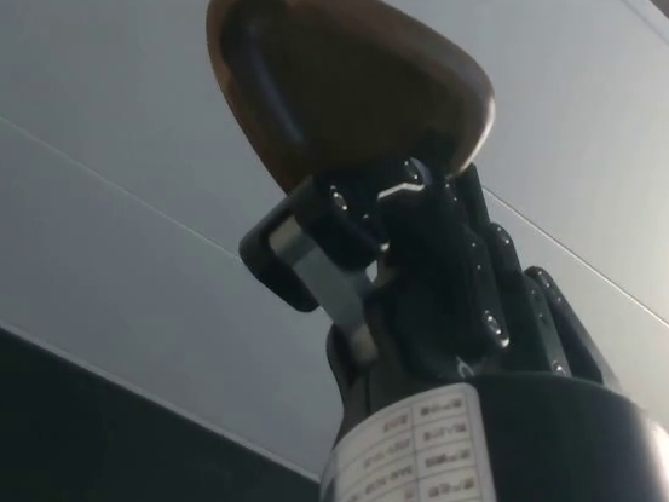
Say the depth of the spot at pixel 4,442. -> Somewhere near 138.5 cm.
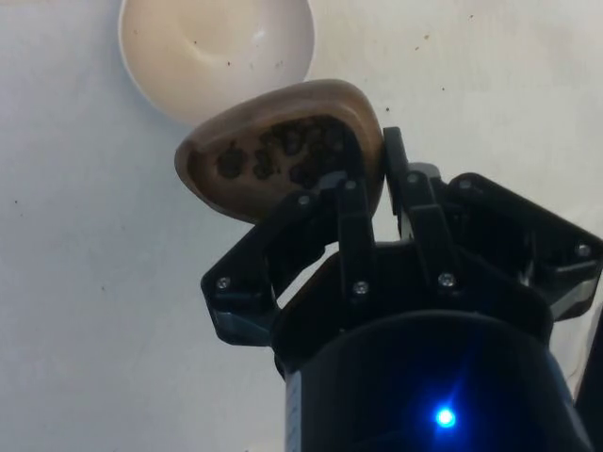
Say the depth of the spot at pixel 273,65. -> Somewhere near 40.6 cm.
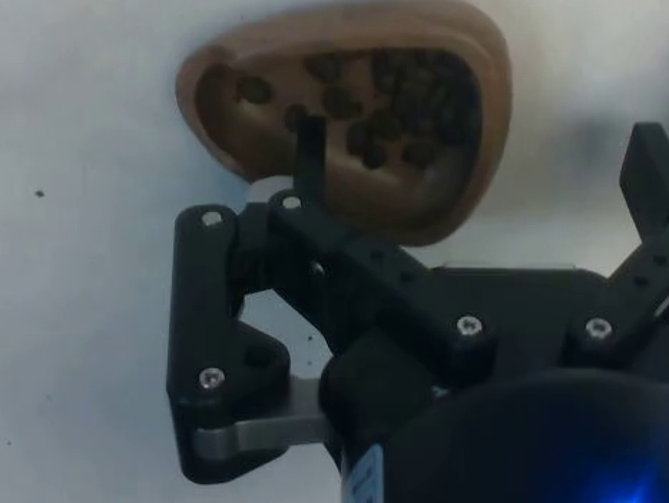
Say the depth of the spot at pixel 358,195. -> Somewhere near 27.9 cm.
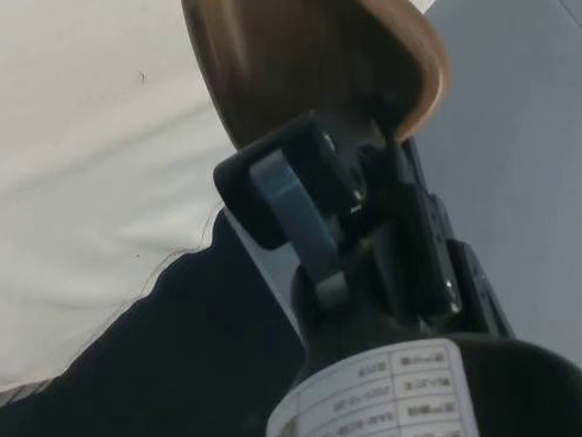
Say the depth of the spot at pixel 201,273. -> Somewhere near 151.9 cm.
